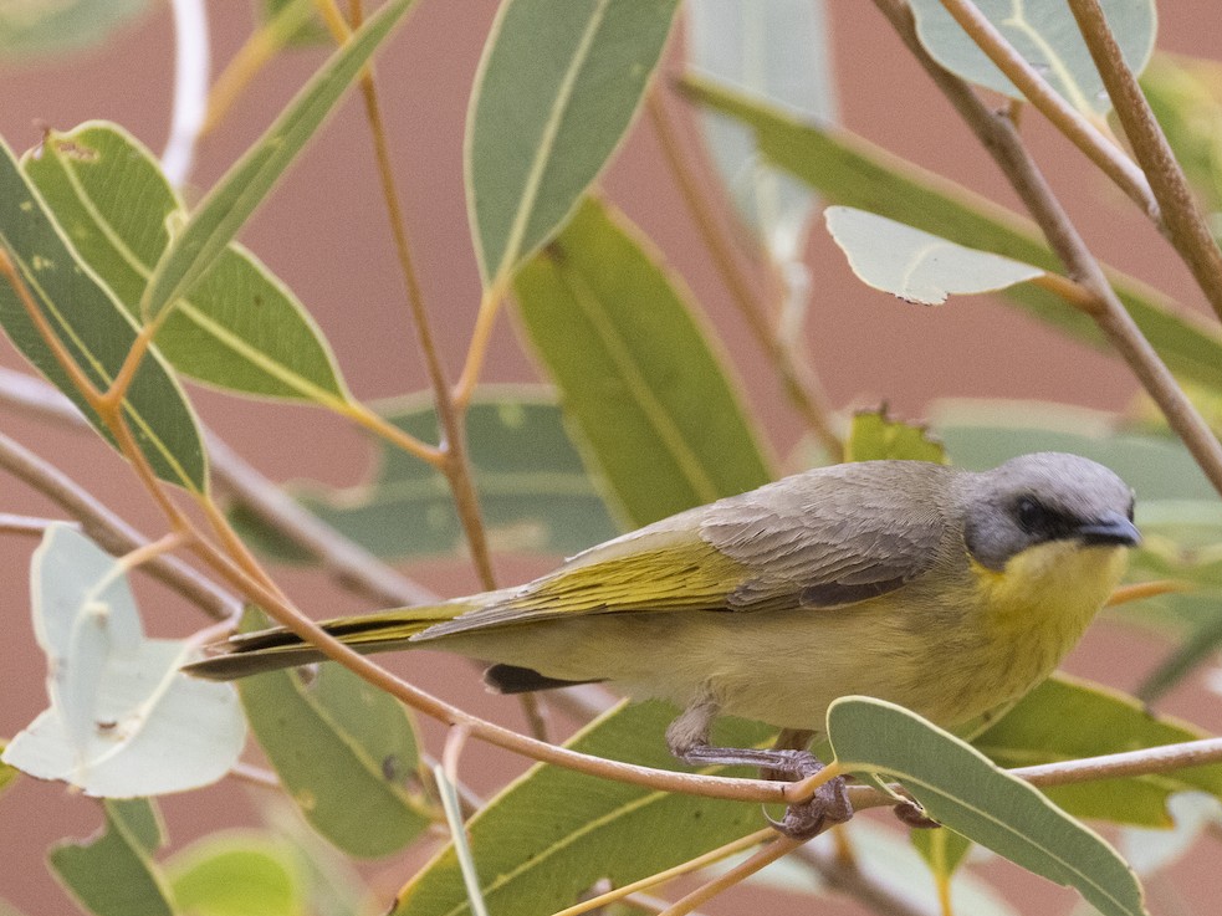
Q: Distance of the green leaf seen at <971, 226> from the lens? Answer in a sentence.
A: The green leaf seen at <971, 226> appears at a camera distance of 0.391 m.
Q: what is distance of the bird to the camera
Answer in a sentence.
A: The image puts the bird at a depth of 0.372 m.
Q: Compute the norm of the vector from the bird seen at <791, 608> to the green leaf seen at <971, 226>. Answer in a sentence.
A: The green leaf seen at <971, 226> lies at a distance from the bird seen at <791, 608> of about 0.073 m.
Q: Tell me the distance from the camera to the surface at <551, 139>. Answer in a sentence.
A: The range from the camera to the surface at <551, 139> is 0.348 m.
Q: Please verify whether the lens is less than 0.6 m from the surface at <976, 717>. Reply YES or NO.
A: YES
